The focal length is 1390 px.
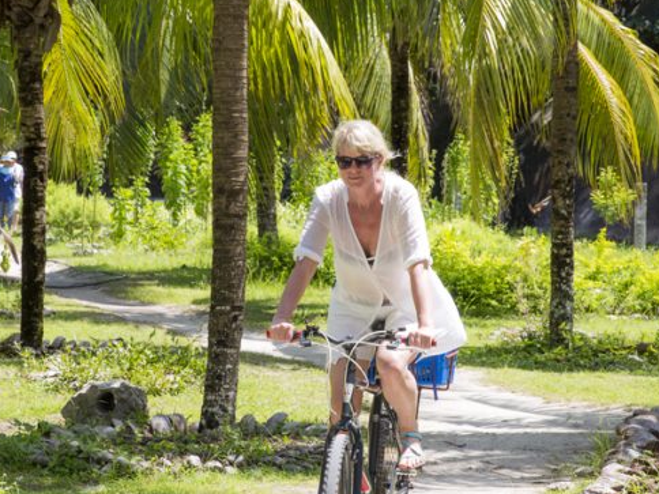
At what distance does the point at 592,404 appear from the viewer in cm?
1026

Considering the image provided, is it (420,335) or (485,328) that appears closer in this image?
(420,335)

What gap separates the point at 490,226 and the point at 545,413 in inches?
618

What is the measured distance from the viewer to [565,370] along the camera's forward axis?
12.0 m

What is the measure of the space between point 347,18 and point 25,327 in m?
3.75

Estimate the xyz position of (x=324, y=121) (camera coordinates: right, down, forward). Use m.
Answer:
(-0.04, -0.98, 10.80)

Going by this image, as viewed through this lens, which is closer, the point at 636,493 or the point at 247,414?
the point at 636,493

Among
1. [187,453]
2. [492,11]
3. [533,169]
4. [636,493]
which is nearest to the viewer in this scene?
[636,493]

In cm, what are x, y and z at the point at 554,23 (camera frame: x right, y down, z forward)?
(199, -197, 1226)

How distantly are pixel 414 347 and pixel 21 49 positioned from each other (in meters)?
7.15

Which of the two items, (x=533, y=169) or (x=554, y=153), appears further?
(x=533, y=169)

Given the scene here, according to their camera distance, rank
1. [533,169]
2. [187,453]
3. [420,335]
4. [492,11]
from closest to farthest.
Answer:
[420,335], [187,453], [492,11], [533,169]

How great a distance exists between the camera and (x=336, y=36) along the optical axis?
11.8 metres

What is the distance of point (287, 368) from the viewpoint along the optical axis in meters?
11.9

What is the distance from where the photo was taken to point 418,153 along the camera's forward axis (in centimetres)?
1533

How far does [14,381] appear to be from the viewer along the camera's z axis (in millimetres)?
10243

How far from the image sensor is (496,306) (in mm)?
16470

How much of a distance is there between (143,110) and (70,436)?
13.8 m

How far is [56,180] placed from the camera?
3700 centimetres

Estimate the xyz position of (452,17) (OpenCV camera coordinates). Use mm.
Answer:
(1140, -2130, 12826)

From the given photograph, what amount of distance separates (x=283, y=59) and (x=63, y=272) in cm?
1199

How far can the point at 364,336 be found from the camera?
5.16 m

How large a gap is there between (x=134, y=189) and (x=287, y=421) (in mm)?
17364
